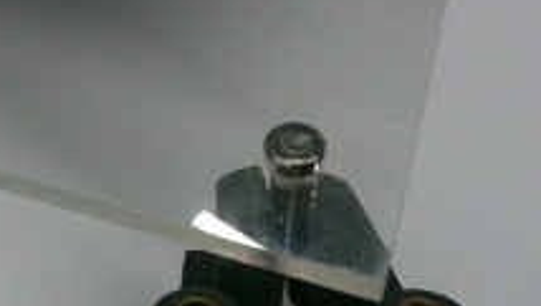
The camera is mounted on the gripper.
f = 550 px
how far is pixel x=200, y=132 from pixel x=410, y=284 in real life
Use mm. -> 72 mm
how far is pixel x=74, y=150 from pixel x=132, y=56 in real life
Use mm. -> 43 mm
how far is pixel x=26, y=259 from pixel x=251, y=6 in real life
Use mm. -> 118 mm
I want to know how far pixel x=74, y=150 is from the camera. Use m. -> 0.146 m
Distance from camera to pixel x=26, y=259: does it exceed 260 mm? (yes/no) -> no
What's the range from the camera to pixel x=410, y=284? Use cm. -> 14.4 cm
